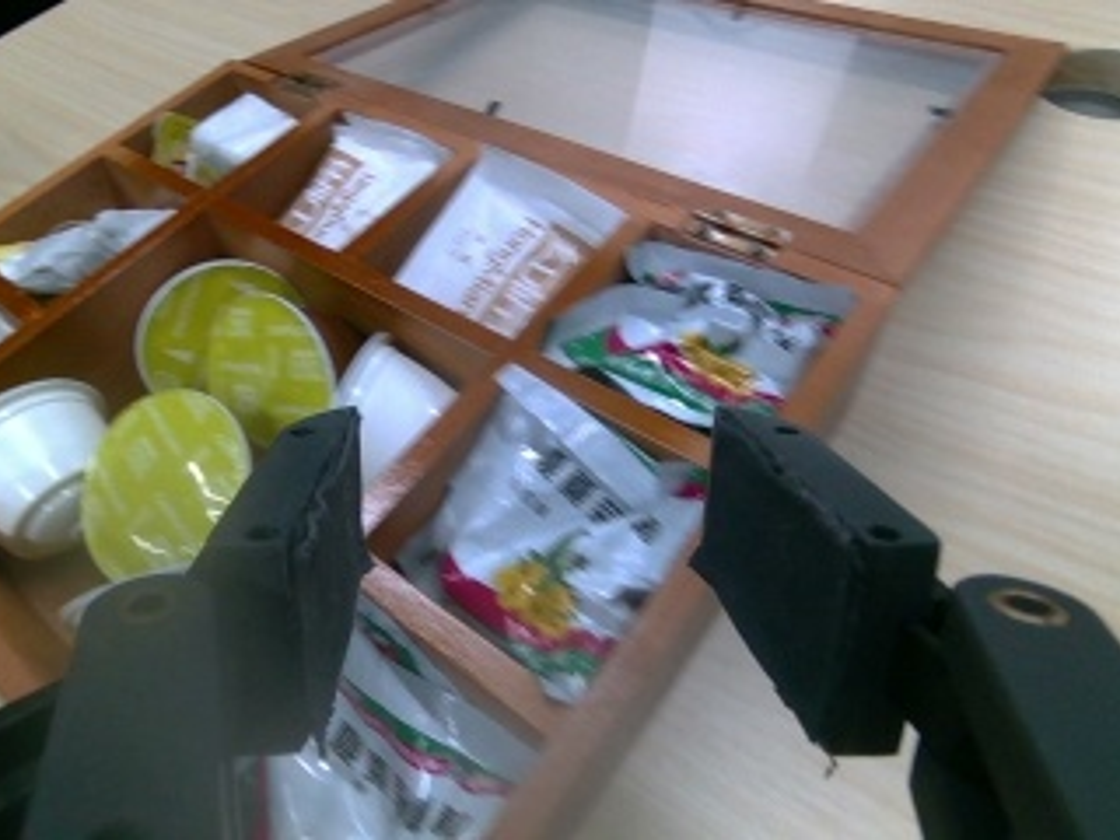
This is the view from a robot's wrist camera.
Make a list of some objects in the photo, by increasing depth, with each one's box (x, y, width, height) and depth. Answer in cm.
white creamer cup: [336, 332, 119, 151]; 19.1 cm
white paper sachet: [396, 147, 230, 189]; 22.5 cm
white paper sachet: [280, 116, 168, 132]; 26.2 cm
white paper sachet: [186, 94, 112, 92]; 28.0 cm

